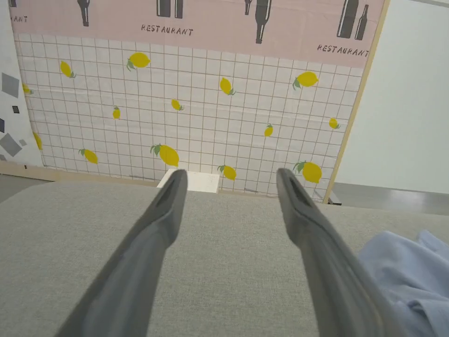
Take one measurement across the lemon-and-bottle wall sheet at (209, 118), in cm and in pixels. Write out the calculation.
True size ≈ 125.2 cm
Opposite edges: (27, 96), (344, 135)
Size in the image = √((344 - 27)² + (135 - 96)²) = 319 px
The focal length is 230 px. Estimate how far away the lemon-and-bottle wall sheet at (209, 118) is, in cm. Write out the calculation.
Depth = focal length × true size / size in the image = 230 × 125.2 / 319 = 90.3 cm
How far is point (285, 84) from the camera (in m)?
0.812
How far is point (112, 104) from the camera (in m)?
0.876
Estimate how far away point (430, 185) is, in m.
1.133
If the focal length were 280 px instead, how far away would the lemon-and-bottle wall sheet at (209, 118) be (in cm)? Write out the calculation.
Depth = focal length × true size / size in the image = 280 × 125.2 / 319 = 109.9 cm
